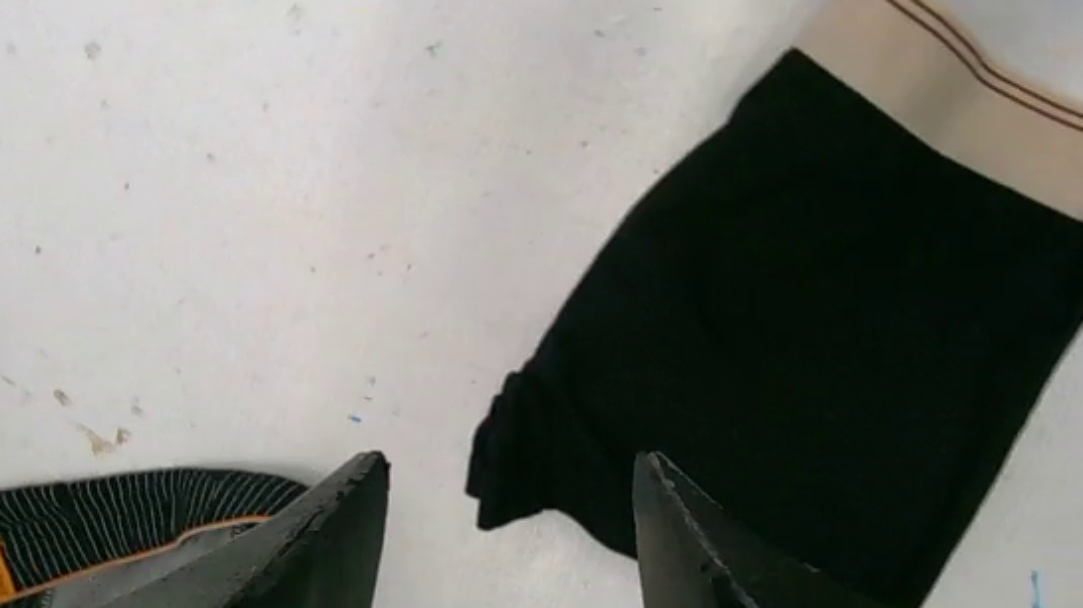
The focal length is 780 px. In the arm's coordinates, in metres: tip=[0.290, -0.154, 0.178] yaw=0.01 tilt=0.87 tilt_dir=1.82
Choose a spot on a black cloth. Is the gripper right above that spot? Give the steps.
Black cloth: pixel (827, 316)
Going straight down, the gripper lands at: (642, 399)
Gap right in the image ~ 0.068 m
Gap up in the image ~ 0.032 m
Image right, in the arm's axes = (cos(yaw), sin(yaw)) = (cos(0.01), sin(0.01)) = (1.000, 0.010)
Image up, in the arm's axes = (-sin(yaw), cos(yaw)) = (-0.010, 1.000)
Move = gap right * image right + gap up * image up = 0.068 * (1.000, 0.010) + 0.032 * (-0.010, 1.000) = (0.068, 0.033) m
Target = tip + move = (0.290, -0.154) + (0.068, 0.033) = (0.358, -0.121) m
Length of the move = sqrt(0.068**2 + 0.033**2) = 0.076 m
Lined up (within 0.02 m)? 0.076 >= 0.02, so no
